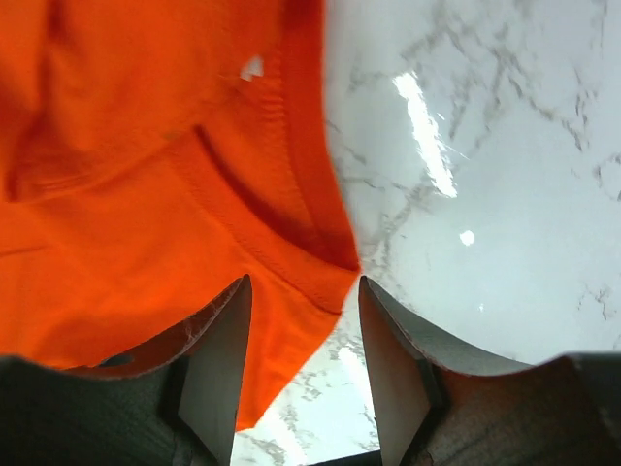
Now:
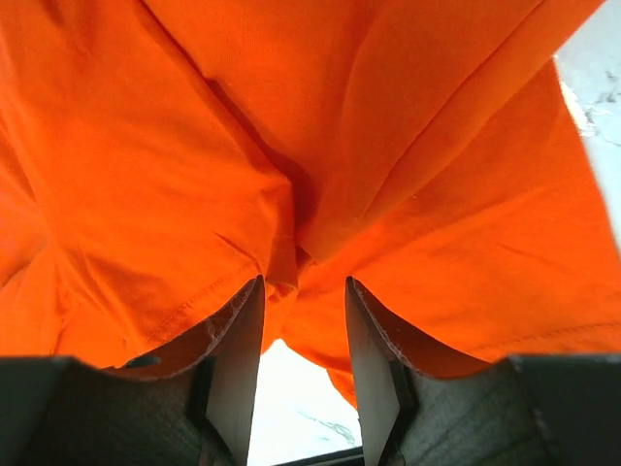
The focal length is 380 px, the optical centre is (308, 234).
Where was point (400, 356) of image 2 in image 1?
on the gripper
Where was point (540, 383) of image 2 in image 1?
on the gripper
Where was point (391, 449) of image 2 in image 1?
on the gripper
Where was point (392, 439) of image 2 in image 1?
on the gripper
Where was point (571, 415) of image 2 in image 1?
on the gripper
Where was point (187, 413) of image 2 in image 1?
on the gripper
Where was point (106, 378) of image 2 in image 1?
on the gripper
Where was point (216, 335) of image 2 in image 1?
on the gripper
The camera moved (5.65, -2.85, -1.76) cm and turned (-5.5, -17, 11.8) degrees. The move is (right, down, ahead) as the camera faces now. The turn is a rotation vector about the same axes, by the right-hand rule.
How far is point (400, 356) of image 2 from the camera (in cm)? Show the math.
Same point in image 1: it moves with the camera, so can't triangulate
Depth by eye ≈ 7.5 cm
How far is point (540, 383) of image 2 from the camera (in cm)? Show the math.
Same point in image 1: it moves with the camera, so can't triangulate
Depth by eye ≈ 3.2 cm
